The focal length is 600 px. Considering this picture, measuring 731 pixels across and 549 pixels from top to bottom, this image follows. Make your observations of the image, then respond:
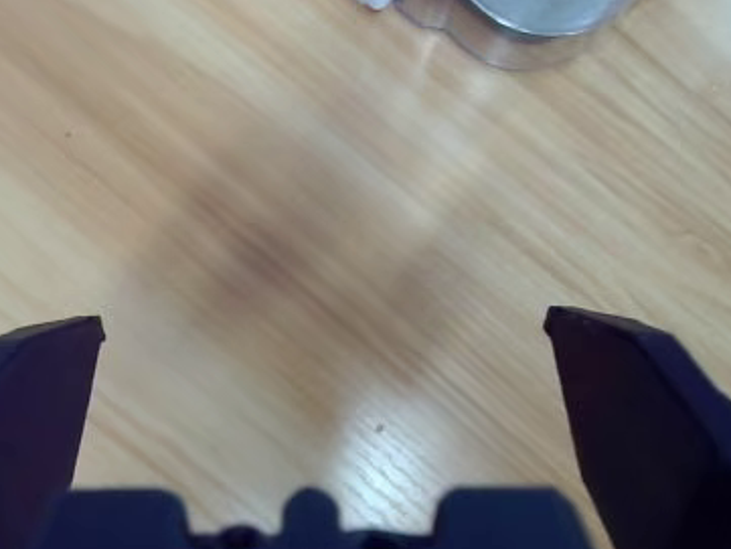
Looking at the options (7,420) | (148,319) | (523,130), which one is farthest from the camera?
(523,130)

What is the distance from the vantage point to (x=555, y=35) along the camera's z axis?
21.4 centimetres

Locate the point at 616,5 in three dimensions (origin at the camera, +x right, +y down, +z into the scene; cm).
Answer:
(7.6, -8.2, 20.3)

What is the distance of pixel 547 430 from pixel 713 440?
15.0 centimetres

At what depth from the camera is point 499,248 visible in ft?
0.746

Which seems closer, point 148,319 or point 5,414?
point 5,414

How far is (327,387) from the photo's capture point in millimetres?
216

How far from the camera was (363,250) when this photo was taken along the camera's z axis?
22.3 cm

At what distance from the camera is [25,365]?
0.086 metres

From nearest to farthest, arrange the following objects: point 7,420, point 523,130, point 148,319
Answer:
point 7,420, point 148,319, point 523,130

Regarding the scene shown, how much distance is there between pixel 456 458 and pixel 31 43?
21.7 cm

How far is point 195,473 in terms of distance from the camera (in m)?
0.208

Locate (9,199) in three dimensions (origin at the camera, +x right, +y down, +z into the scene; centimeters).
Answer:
(-12.9, -2.8, 21.3)

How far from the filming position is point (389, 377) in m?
0.218

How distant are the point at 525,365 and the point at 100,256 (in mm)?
160

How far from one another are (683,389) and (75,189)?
20.3 centimetres

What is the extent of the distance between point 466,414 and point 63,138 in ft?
0.583

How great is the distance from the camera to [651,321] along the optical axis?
0.229 m

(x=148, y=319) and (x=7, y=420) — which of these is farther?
(x=148, y=319)

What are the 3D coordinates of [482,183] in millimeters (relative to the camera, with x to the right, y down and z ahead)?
(42, -32, 229)

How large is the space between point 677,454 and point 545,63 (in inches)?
7.13

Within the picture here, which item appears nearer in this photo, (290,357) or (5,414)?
(5,414)

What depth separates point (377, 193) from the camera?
0.740ft
